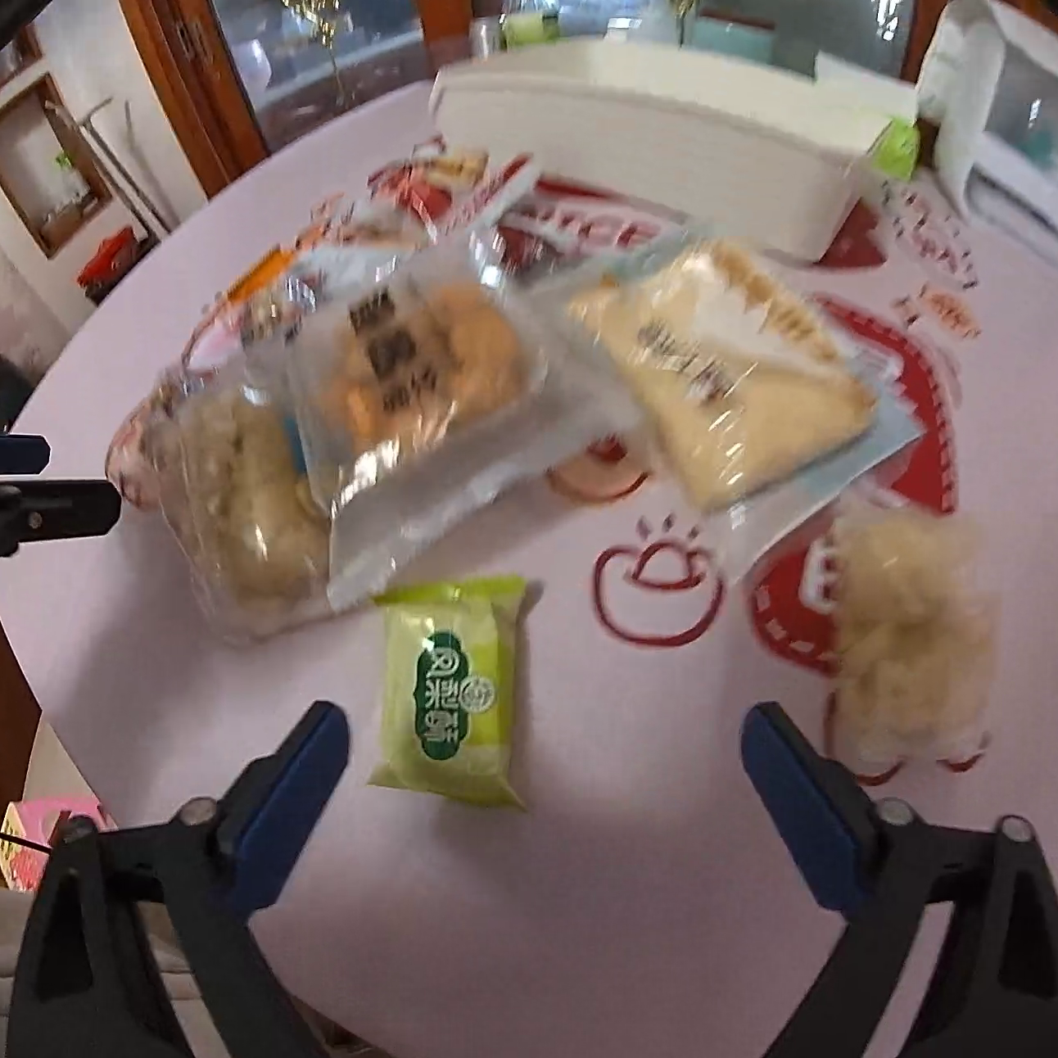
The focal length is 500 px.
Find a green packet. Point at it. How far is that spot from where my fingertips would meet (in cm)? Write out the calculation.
Where the fingertips would meet: at (550, 701), depth ≈ 12.9 cm
Green packet: at (450, 637), depth ≈ 14.4 cm
Forward = object depth − fingertip depth = 14.4 − 12.9 = 1.5 cm
Right of the fingertips ≈ -2.9 cm
Down from the fingertips ≈ -1.5 cm
Distance = √(forward² + right² + down²) = √(1.5² + (-2.9)² + (-1.5)²) = 3.6 cm
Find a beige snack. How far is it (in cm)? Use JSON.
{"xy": [750, 393], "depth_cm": 14.9}
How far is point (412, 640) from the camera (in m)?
0.144
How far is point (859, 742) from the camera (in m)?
0.136
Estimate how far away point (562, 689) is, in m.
0.154
